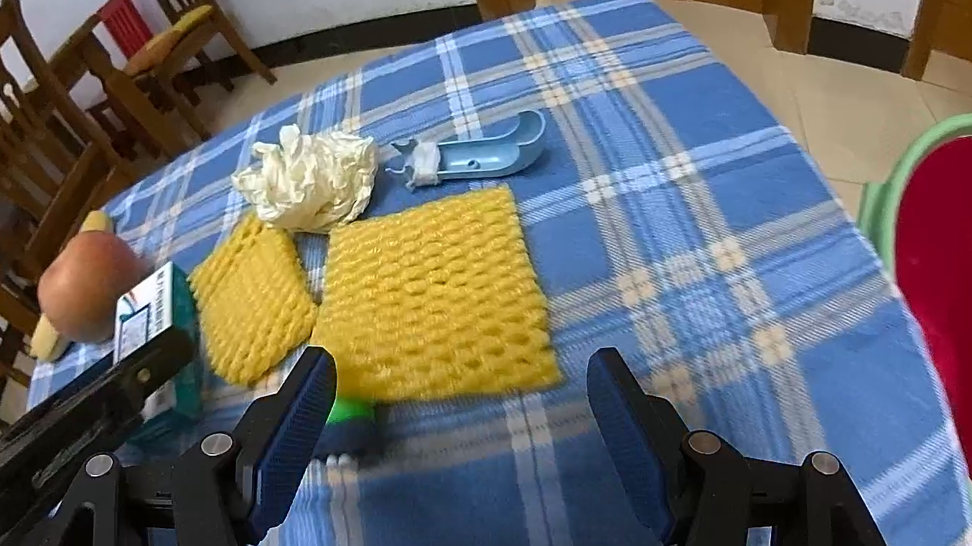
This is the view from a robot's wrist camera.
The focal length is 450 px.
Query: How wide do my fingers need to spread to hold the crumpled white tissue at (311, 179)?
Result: I'd put it at 4.6 cm.
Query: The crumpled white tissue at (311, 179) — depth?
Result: Roughly 18.3 cm.
